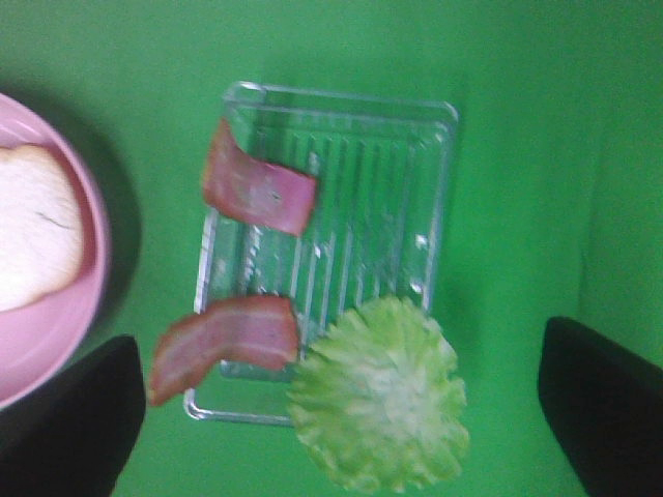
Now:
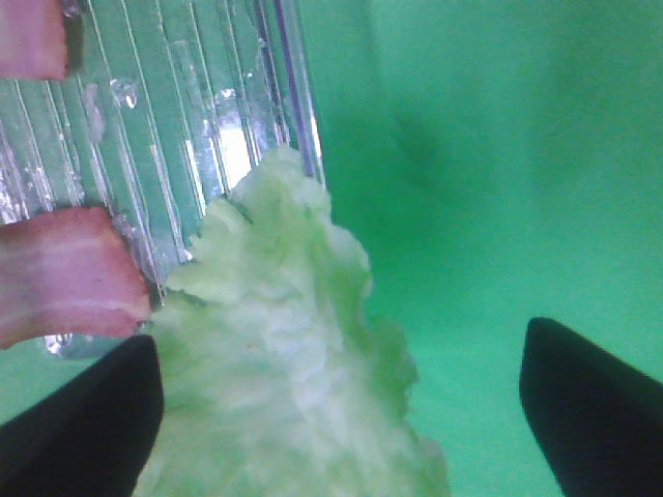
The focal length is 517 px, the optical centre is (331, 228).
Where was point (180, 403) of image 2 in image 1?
[323, 406]
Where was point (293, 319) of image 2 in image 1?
[389, 377]
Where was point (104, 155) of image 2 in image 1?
[298, 274]
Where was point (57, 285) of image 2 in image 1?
[251, 333]
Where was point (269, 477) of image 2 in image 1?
[374, 445]
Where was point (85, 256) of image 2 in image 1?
[272, 321]
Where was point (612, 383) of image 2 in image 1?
on the gripper
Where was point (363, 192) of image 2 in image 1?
hidden
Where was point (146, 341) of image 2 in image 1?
on the gripper
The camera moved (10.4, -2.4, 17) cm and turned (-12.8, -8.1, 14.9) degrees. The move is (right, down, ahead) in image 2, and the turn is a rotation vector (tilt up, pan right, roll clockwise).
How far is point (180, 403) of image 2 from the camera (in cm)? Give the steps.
In image 1: (323, 406)
Lens distortion: small
With the camera's turn undone = (323, 406) rotated by (12.8, 8.1, -14.9) degrees = (424, 274)
Parallax in x = 424 - 180 = 244 px
Pixels from centre = 424 - 331 = 93 px
Depth = (focal length * move right - pixels from centre * move ahead) / parallax = (517 * 10.4 - 93 * 17) / 244 = (5376.8 - 1581) / 244 = 3795.8 / 244 = 15.6 cm
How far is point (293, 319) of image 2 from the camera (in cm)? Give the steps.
In image 1: (389, 377)
Lens distortion: small
With the camera's turn undone = (389, 377) rotated by (12.8, 8.1, -14.9) degrees = (483, 232)
Parallax in x = 483 - 293 = 190 px
Pixels from centre = 483 - 331 = 152 px
Depth = (focal length * move right - pixels from centre * move ahead) / parallax = (517 * 10.4 - 152 * 17) / 190 = (5376.8 - 2584) / 190 = 2792.8 / 190 = 14.7 cm
